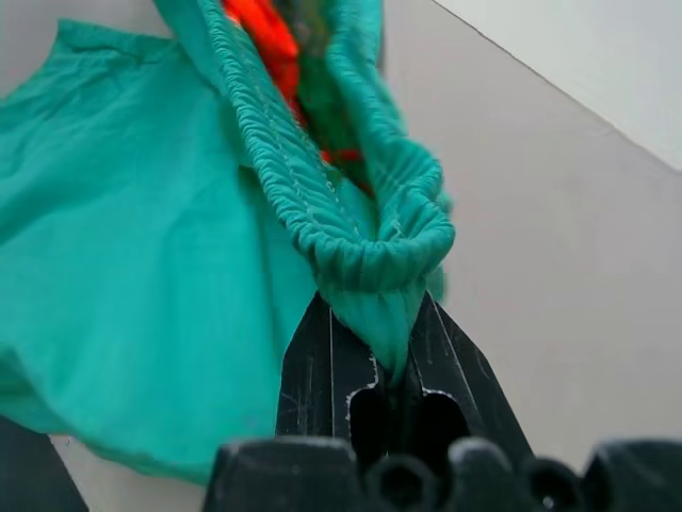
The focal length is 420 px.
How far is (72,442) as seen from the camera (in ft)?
0.56

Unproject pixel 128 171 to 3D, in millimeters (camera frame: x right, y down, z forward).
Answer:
(-104, -42, 210)

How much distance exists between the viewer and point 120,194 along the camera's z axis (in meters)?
0.20

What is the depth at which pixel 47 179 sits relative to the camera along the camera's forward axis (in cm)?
19.9

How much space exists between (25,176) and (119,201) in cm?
4.6

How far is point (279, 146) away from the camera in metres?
0.10

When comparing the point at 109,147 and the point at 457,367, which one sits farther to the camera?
the point at 109,147

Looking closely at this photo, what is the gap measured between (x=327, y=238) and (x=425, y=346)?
0.02 metres

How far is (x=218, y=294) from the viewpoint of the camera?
0.562ft

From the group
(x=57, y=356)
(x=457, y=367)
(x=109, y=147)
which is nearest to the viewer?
(x=457, y=367)

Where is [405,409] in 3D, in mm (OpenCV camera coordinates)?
(10, 22, 61)

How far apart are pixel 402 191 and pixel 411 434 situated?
1.82 inches

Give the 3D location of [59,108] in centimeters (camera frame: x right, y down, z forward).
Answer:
(-15.1, -8.0, 22.6)

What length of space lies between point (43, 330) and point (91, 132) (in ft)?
0.35

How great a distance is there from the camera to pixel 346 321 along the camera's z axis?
0.07 meters

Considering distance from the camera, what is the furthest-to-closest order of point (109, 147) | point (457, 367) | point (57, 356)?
point (109, 147)
point (57, 356)
point (457, 367)

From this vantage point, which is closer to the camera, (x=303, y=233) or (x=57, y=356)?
(x=303, y=233)

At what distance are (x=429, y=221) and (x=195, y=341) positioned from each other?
12.2 centimetres

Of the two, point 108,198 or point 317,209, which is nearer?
point 317,209

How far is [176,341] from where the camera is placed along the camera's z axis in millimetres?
164

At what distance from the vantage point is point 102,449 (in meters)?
0.15

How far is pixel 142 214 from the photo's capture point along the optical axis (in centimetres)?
19.5
